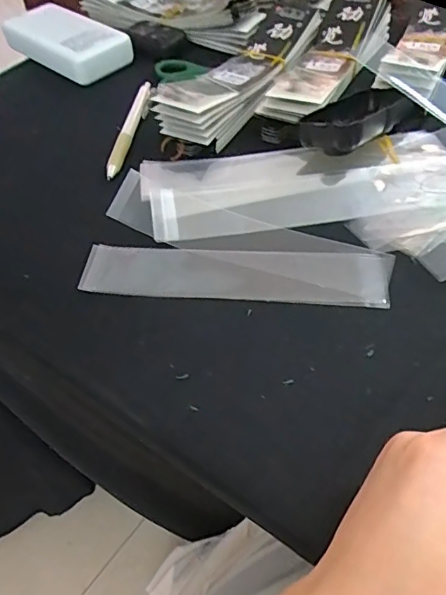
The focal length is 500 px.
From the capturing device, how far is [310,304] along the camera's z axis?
1.002 feet

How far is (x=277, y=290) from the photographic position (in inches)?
12.32

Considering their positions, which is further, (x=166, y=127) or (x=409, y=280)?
(x=166, y=127)

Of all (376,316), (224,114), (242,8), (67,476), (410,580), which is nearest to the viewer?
(410,580)

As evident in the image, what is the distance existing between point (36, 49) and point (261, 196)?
0.955 feet

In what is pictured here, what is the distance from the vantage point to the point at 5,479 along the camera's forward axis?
0.882m

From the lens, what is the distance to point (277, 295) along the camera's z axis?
31.0 cm

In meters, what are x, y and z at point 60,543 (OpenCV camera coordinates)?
(-0.297, 0.449, 0.913)

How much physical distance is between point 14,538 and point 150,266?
0.817m

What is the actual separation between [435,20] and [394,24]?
0.041 meters

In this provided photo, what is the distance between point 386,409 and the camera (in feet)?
0.850

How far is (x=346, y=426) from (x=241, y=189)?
0.643 ft

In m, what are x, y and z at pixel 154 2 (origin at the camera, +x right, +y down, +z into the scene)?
(-0.075, -0.322, 0.549)

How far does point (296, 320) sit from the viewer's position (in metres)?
0.298

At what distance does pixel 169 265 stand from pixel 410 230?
16.4 cm

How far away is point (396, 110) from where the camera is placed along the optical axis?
1.200 ft

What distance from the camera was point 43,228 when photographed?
67.6 centimetres

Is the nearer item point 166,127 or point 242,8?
point 166,127

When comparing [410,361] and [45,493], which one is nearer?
[410,361]

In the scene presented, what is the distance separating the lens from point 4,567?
2.935 feet

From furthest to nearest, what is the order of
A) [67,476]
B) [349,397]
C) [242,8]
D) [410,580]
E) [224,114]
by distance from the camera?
[67,476]
[242,8]
[224,114]
[349,397]
[410,580]

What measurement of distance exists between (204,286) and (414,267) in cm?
13.4

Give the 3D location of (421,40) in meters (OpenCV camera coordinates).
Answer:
(0.186, -0.240, 0.466)
